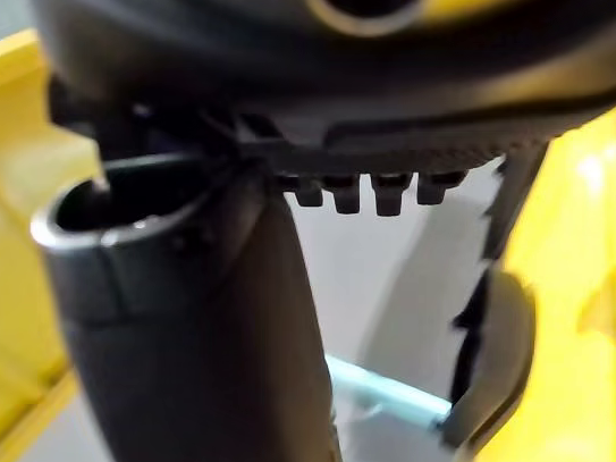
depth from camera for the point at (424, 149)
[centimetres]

around 6.1 cm

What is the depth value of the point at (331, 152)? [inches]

around 2.4 in

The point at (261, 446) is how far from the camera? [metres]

around 0.061 m

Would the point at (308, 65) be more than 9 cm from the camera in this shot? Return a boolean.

false

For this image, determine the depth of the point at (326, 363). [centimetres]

around 7.8 cm

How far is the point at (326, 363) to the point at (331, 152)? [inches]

around 1.9 in

